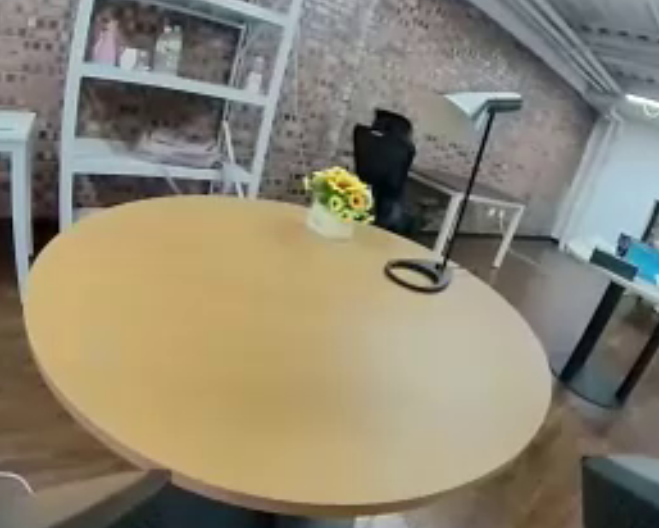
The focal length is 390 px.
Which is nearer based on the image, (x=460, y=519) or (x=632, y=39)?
(x=460, y=519)

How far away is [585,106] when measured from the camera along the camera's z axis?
17.074 ft

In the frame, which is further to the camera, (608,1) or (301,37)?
(608,1)

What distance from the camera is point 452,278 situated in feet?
3.126

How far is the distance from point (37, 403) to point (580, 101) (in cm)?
694.6

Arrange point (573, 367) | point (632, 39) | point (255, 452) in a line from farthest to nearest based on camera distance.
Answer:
point (632, 39), point (573, 367), point (255, 452)

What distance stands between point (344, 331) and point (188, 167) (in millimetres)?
1617

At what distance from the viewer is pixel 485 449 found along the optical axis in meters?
0.430

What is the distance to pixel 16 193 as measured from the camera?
1390mm

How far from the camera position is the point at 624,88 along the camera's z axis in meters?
4.696

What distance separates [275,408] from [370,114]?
3.117m

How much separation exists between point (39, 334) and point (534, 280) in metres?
4.270

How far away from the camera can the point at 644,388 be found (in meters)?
2.228

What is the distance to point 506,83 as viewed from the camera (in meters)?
3.932

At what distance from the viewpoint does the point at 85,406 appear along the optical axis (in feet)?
1.195

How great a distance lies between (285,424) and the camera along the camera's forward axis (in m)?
0.416

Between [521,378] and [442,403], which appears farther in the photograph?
[521,378]

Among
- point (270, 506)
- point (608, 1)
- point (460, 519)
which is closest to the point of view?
point (270, 506)

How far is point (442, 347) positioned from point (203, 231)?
22.16 inches

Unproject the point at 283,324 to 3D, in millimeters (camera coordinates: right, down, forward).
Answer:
(-73, 94, 602)

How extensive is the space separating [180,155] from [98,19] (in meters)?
0.995

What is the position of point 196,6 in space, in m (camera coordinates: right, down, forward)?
(-0.756, -1.414, 1.890)

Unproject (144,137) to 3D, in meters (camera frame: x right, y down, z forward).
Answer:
(-0.932, -0.637, 1.835)
